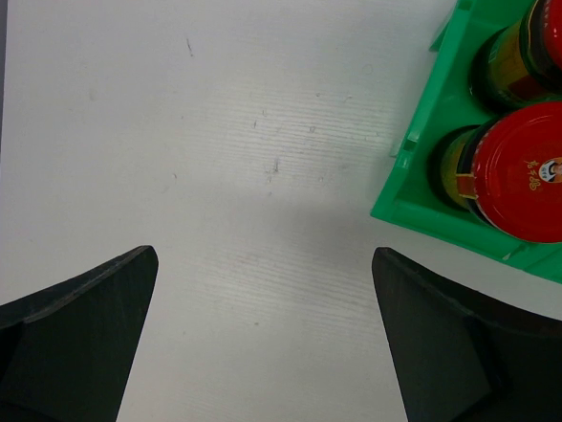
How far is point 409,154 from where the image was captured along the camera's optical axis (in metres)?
0.237

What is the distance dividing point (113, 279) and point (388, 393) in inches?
12.08

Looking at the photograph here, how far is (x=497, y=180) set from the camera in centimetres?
17.5

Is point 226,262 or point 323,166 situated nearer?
point 323,166

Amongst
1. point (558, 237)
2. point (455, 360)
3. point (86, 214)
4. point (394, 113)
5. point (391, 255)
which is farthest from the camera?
point (86, 214)

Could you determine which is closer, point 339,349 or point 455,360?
point 455,360

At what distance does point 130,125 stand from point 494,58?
11.89 inches

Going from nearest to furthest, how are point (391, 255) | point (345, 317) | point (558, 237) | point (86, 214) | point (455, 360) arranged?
point (455, 360), point (391, 255), point (558, 237), point (345, 317), point (86, 214)

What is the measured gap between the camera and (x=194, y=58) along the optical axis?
332 mm

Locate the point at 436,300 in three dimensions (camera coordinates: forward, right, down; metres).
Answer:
(0.093, 0.039, 0.022)

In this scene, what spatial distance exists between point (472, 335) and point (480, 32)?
0.940 ft

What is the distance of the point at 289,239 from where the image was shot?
0.337 m

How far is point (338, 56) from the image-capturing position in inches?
12.27

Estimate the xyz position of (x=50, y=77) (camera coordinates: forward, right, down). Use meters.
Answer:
(0.359, -0.226, -0.131)

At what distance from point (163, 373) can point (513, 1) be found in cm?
43.0

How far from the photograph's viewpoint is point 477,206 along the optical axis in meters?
0.188

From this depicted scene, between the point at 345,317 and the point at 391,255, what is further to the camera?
the point at 345,317

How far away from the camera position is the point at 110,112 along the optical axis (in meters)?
0.352

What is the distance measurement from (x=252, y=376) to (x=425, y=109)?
0.923 ft

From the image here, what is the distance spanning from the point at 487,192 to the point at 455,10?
12.3 centimetres

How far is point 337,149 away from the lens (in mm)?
320

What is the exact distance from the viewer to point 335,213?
327 millimetres

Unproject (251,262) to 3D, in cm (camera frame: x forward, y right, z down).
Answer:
(34.5, -2.7, 4.8)
